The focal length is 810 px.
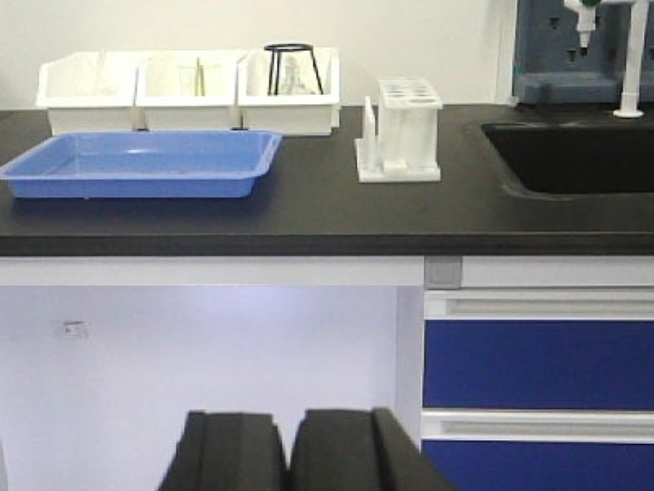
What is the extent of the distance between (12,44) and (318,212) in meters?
0.91

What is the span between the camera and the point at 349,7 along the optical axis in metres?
1.46

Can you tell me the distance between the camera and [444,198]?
0.93 m

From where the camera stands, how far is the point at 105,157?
1.14 meters

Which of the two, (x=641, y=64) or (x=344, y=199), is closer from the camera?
(x=344, y=199)

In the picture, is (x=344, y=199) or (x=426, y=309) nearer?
(x=426, y=309)

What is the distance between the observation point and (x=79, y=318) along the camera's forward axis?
1.27m

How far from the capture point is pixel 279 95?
4.271 ft

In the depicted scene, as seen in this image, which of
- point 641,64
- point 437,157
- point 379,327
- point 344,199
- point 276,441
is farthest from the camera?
point 641,64

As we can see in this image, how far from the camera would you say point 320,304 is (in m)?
1.25

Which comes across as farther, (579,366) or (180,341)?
(180,341)

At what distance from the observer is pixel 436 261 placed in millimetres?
834

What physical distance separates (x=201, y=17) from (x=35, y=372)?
695 mm

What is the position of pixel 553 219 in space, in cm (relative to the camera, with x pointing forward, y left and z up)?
(84.7, -23.3, 2.6)

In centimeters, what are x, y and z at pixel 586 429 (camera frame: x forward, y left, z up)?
(89.9, -28.2, -20.2)

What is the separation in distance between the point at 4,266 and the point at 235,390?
0.55 metres

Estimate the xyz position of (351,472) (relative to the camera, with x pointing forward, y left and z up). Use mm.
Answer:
(100, -3, -28)

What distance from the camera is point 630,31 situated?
51.87 inches

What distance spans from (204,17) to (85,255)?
77.3 centimetres

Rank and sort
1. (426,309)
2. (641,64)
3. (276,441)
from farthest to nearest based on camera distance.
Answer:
(641,64)
(426,309)
(276,441)

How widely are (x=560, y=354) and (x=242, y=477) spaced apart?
82.3cm

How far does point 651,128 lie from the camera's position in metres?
1.30

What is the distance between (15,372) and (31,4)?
67.7 centimetres
